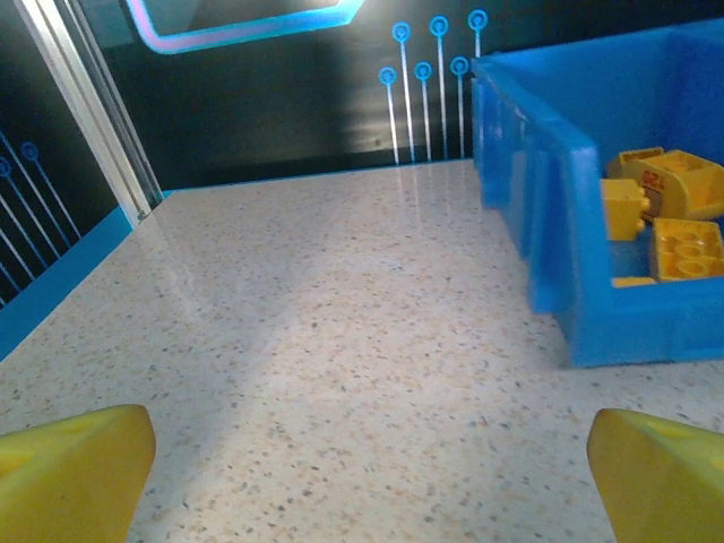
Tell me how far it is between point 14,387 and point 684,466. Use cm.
34.6

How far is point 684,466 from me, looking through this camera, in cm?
6.6

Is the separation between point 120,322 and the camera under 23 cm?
no

